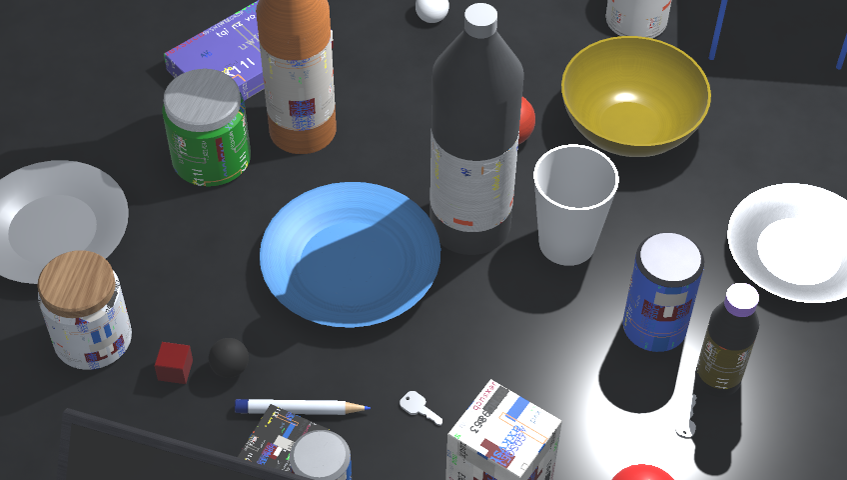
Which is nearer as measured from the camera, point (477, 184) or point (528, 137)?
point (477, 184)

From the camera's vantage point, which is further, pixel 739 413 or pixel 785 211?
pixel 785 211

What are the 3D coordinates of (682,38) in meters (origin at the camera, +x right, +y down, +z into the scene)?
(0.309, -0.240, 1.811)

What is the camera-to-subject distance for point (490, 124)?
4.761 feet

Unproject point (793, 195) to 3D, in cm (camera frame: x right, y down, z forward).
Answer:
(40.1, -4.8, 164.7)

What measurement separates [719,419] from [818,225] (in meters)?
0.27

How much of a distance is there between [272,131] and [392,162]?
0.14 m

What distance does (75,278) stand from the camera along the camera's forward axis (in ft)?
4.80

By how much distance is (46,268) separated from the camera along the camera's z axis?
1.47 m

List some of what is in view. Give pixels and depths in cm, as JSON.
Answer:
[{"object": "plate", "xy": [792, 241], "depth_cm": 162.4}, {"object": "bowl", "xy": [635, 95], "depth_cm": 174.7}]

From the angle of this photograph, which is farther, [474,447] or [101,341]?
[101,341]

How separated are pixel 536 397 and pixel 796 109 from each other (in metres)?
0.50

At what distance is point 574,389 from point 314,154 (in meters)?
0.41

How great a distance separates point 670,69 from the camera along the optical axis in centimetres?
173.1

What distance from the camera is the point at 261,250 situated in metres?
1.59

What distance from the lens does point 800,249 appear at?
1.62 m

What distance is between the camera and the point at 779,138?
5.633 feet

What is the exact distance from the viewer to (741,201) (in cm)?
163.5
